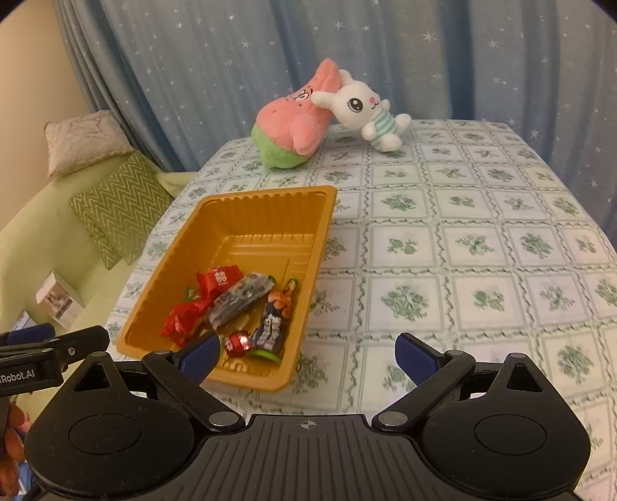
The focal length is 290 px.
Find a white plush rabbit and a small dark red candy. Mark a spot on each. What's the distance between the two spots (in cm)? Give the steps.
White plush rabbit: at (356, 105), depth ≈ 45.9 cm
Small dark red candy: at (236, 343), depth ≈ 27.7 cm
Offset across the image ≈ 40.2 cm
Depth offset = 45.9 - 27.7 = 18.2 cm
Straight-line distance = sqrt(offset across the image^2 + depth offset^2) = sqrt(40.2^2 + 18.2^2) = 44.1 cm
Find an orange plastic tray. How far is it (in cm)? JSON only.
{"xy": [273, 232], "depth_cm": 42.2}
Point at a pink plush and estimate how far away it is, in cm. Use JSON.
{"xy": [292, 122], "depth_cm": 46.8}
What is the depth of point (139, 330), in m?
0.288
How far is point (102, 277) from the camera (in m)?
1.017
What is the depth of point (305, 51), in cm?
70.9
